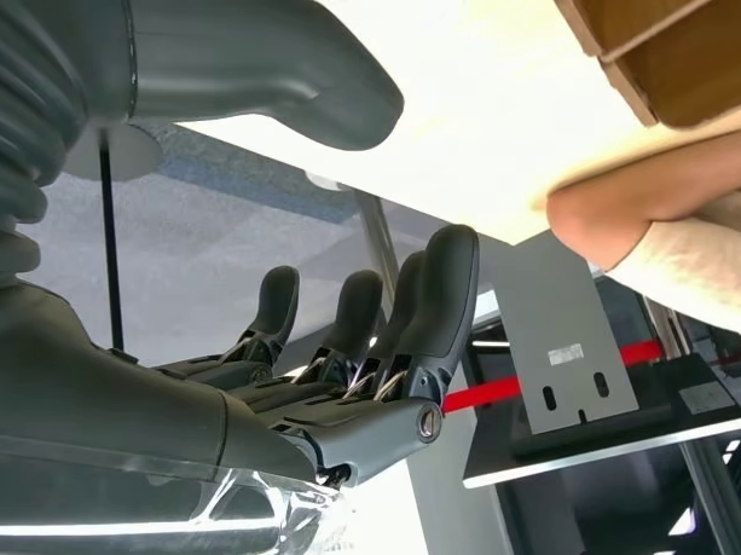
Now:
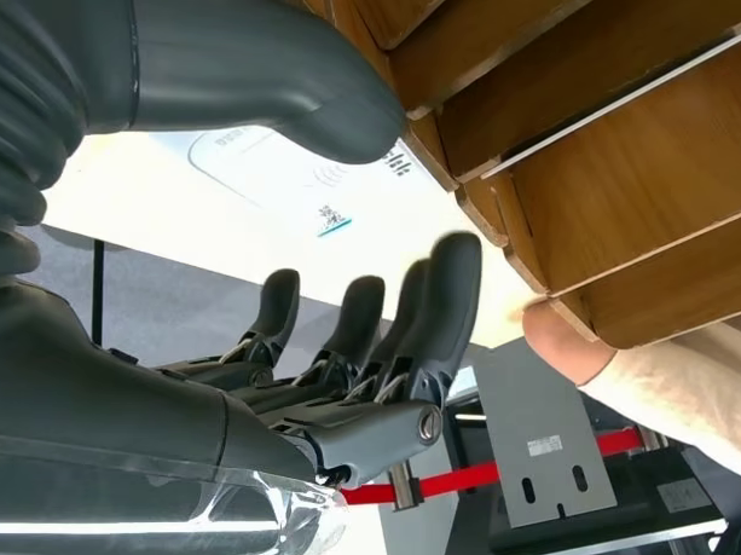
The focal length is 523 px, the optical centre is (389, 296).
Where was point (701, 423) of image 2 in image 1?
[739, 300]
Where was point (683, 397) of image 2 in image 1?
[720, 274]
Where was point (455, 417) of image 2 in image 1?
[472, 344]
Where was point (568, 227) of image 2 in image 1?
out of view
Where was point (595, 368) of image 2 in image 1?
[624, 249]
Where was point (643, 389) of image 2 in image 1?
[676, 268]
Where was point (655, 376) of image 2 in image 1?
[690, 253]
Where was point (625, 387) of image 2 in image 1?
[656, 267]
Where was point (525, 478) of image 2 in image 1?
[546, 386]
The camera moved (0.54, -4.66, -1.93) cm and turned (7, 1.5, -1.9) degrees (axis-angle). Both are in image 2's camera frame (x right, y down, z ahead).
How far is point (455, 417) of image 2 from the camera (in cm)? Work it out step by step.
In image 1: (472, 344)
Lens distortion: small
Corrected for the turn = (472, 344) rotated by (-7, -1.5, 1.9) degrees = (457, 412)
Disparity in y = 412 - 417 = -5 px, too small to triangulate
Depth: about 369.8 cm
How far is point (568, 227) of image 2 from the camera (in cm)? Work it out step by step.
In image 1: out of view, so can't triangulate
Depth: about 16.6 cm
